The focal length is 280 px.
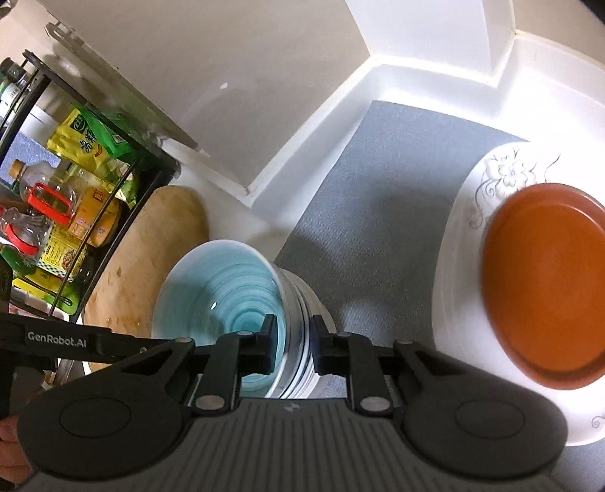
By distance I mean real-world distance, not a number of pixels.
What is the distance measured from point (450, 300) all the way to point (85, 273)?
565 mm

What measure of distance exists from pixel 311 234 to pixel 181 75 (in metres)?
0.171

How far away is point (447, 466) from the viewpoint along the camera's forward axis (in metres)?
0.033

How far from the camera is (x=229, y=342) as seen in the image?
8.9 centimetres

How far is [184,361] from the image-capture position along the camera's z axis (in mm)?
74

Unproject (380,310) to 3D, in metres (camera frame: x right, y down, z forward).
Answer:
(0.063, 0.042, 0.195)

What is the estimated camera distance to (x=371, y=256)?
0.698ft

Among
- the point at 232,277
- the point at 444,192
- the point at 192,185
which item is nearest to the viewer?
the point at 232,277

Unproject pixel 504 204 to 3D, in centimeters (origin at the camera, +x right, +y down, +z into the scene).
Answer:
(14.7, -3.3, 15.2)

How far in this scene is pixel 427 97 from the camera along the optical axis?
217 mm

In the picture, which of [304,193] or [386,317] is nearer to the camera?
[386,317]

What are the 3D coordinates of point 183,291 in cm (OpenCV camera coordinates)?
(-7.2, 2.5, 17.1)

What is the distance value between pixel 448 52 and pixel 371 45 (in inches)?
3.16

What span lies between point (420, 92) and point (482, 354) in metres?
0.235

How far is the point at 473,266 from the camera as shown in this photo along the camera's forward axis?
0.520ft

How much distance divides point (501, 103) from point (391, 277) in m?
0.209

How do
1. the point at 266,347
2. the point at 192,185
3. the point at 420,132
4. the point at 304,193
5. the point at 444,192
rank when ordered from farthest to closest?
the point at 192,185 → the point at 304,193 → the point at 420,132 → the point at 444,192 → the point at 266,347

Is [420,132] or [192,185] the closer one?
[420,132]

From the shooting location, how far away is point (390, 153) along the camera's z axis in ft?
0.766

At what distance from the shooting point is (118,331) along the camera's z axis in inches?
13.52

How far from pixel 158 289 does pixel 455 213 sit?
33.2 cm

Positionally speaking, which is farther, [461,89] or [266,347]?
[461,89]

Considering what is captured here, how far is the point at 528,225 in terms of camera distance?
5.61 inches
